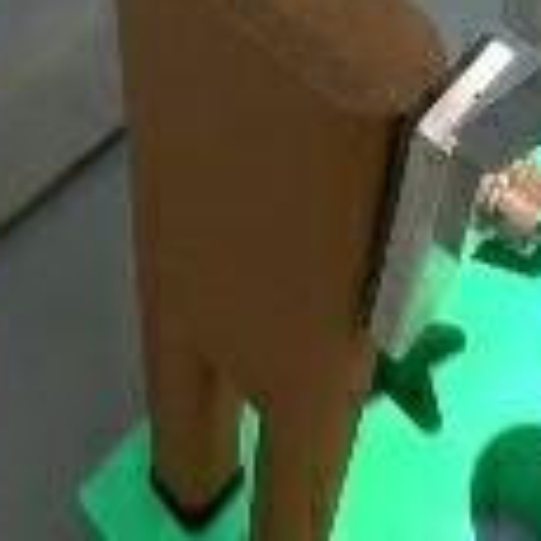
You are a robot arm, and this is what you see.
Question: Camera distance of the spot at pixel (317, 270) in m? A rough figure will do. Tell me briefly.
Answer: 0.13 meters.

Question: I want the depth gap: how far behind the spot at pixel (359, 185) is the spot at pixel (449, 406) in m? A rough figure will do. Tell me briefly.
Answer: Around 0.14 meters, I think.

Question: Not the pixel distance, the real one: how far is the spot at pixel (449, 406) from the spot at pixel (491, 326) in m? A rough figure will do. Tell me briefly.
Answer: Looks like 0.03 meters.

